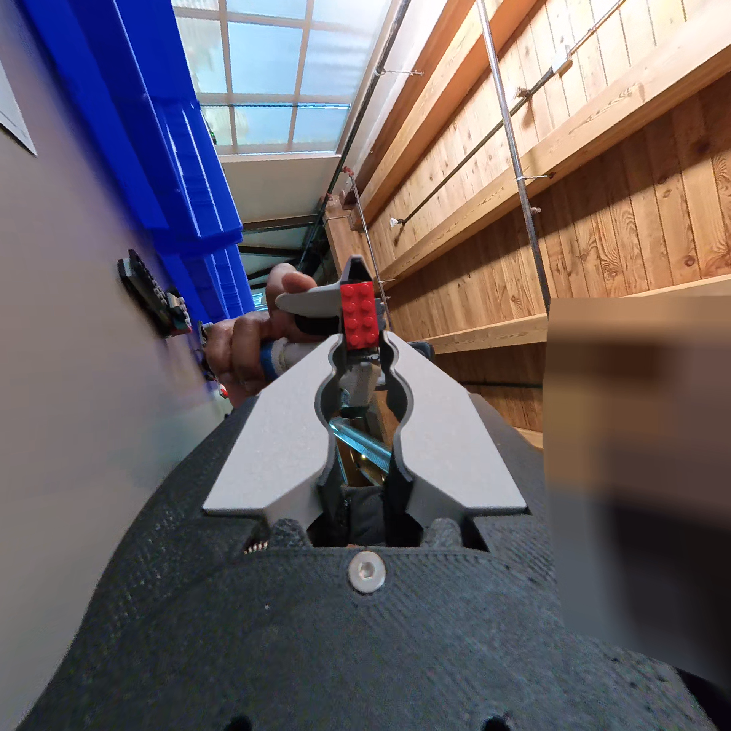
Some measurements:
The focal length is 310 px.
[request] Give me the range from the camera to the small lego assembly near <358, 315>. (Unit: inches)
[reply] 5.7 inches or so.
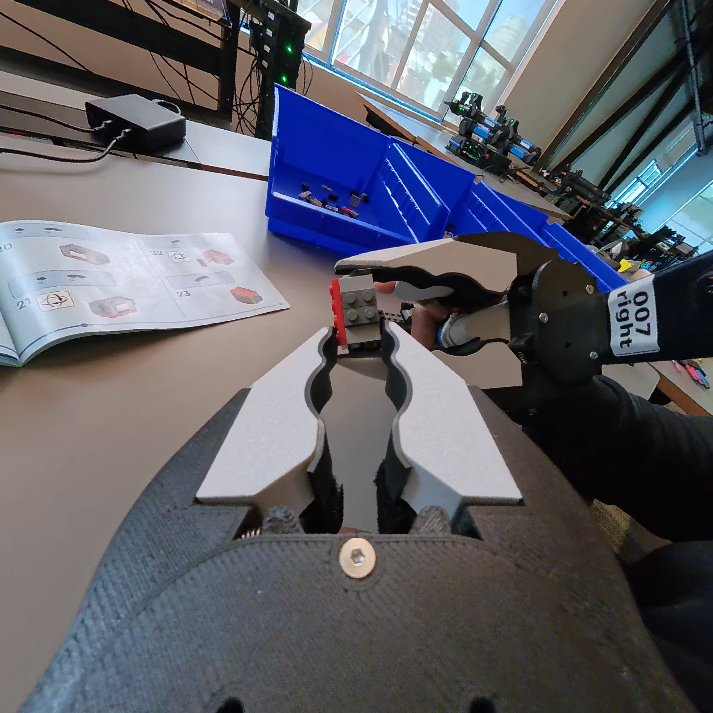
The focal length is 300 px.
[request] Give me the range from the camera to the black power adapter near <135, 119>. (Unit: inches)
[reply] 14.6 inches or so.
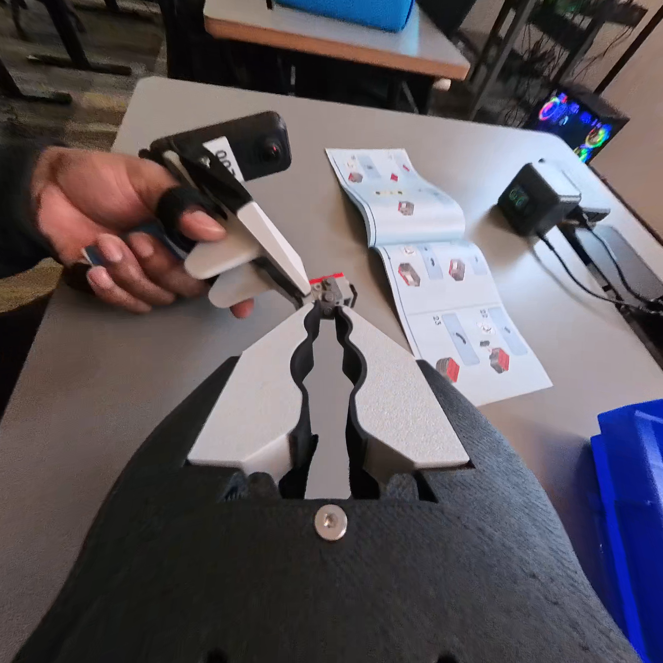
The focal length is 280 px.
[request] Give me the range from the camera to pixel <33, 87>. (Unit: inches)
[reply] 65.2 inches or so.
